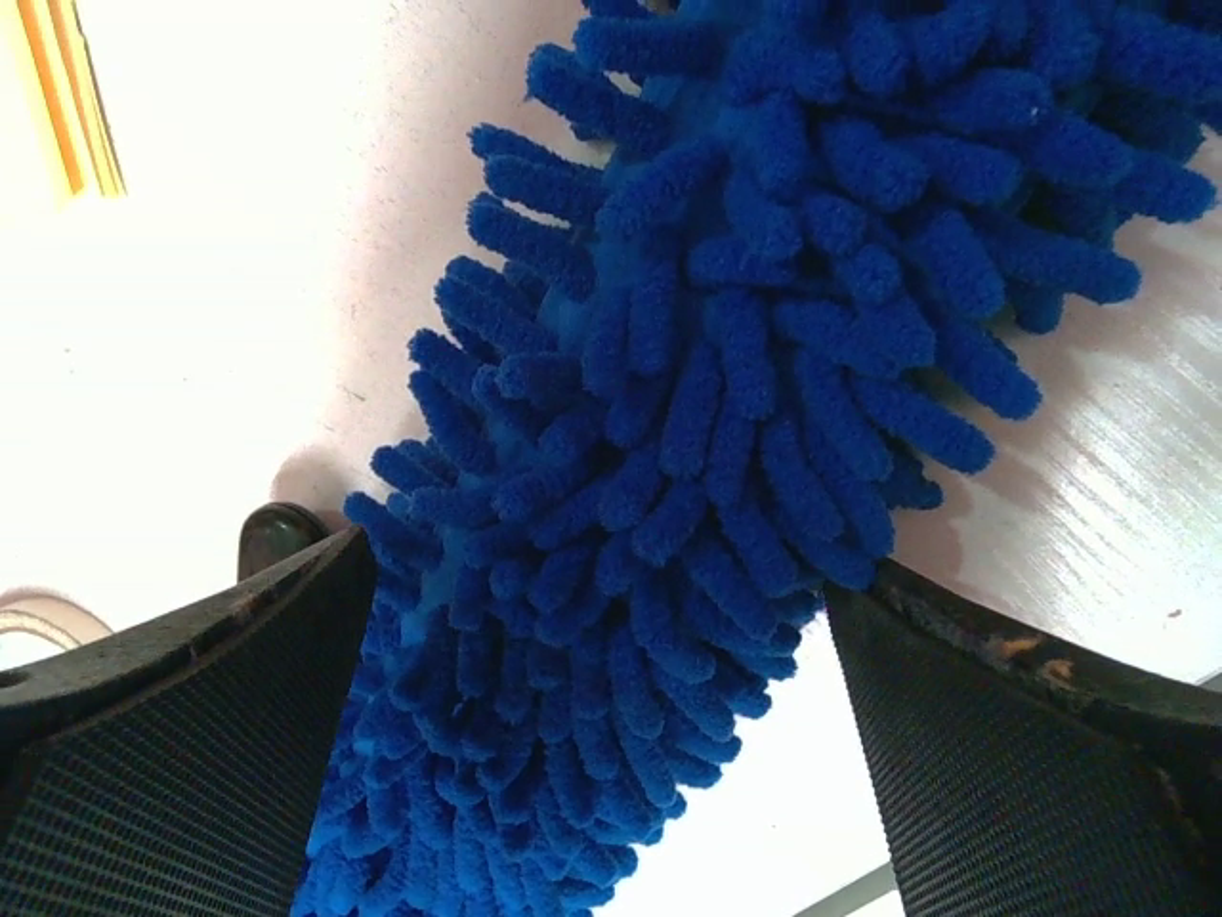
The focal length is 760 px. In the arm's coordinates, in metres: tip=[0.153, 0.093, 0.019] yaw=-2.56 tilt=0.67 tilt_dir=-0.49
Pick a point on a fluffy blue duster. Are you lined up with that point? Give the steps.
Fluffy blue duster: pixel (684, 415)
Where the gripper would land, going straight down: (601, 554)
Error right in the picture ≈ 0.021 m
Error up in the picture ≈ 0.035 m
Picture right, in the arm's axes = (cos(yaw), sin(yaw)) = (cos(-2.56), sin(-2.56)) = (-0.836, -0.549)
Picture up, in the arm's axes = (-sin(yaw), cos(yaw)) = (0.549, -0.836)
Move = error right × picture right + error up × picture up = 0.021 × (-0.836, -0.549) + 0.035 × (0.549, -0.836) = (0.002, -0.041) m
New position = tip + move = (0.153, 0.093) + (0.002, -0.041) = (0.155, 0.052) m
Distance to move = √(0.002² + (-0.041)²) = 0.041 m
Lined up (within 0.02 m)? 0.041 ≥ 0.02, so no
